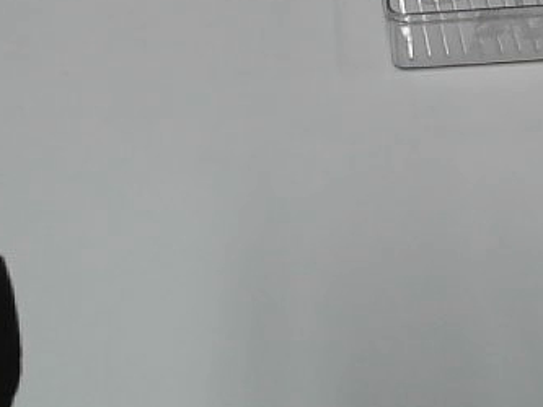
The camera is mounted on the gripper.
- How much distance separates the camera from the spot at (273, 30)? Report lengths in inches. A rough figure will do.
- 19 inches
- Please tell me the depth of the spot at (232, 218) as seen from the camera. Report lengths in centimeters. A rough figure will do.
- 42 centimeters
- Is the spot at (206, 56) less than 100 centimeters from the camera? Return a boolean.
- true
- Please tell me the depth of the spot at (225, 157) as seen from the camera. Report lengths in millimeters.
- 443 millimeters
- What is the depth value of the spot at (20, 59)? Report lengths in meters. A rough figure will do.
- 0.49 meters
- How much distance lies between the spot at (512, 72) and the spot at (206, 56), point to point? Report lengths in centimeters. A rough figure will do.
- 18 centimeters
